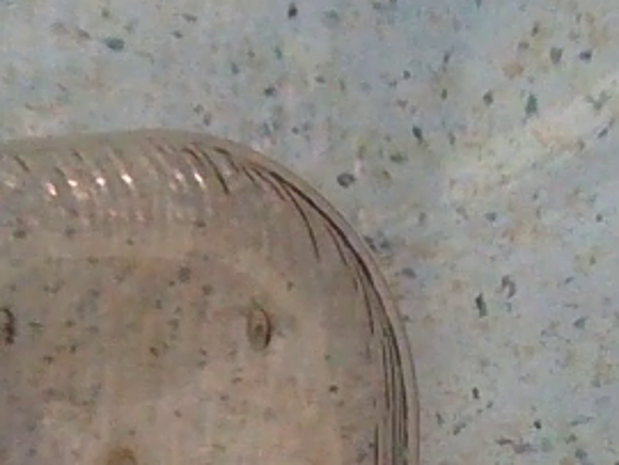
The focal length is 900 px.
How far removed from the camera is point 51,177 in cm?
21.7

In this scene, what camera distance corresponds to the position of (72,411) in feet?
0.683

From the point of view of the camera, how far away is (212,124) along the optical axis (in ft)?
0.675

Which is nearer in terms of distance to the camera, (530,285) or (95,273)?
(530,285)

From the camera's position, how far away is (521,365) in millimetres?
178

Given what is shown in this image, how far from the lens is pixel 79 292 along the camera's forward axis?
8.32 inches

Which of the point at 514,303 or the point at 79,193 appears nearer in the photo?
the point at 514,303

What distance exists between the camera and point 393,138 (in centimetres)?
19.2

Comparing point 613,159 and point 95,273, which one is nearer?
point 613,159

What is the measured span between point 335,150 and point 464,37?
35mm

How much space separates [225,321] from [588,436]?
80 mm

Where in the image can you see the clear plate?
[118,438]

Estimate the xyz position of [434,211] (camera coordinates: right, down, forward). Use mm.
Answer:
(26, -4, 188)

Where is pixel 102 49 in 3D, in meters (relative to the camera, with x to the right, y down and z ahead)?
(-0.049, -0.043, 0.217)

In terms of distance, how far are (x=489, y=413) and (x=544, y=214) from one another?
42 millimetres

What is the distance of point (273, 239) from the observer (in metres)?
0.198

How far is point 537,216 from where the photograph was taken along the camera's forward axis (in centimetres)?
18.1

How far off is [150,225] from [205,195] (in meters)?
0.015
